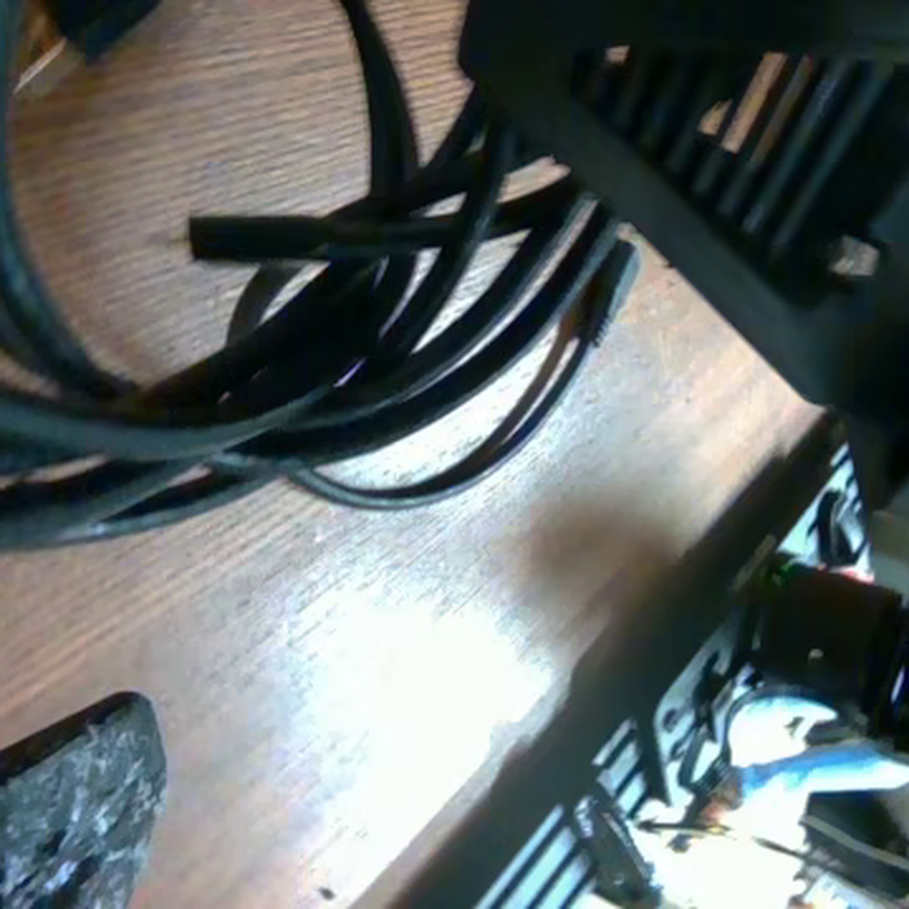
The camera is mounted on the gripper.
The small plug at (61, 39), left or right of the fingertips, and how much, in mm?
Left 96 mm
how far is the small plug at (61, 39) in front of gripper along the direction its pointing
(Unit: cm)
10.1 cm
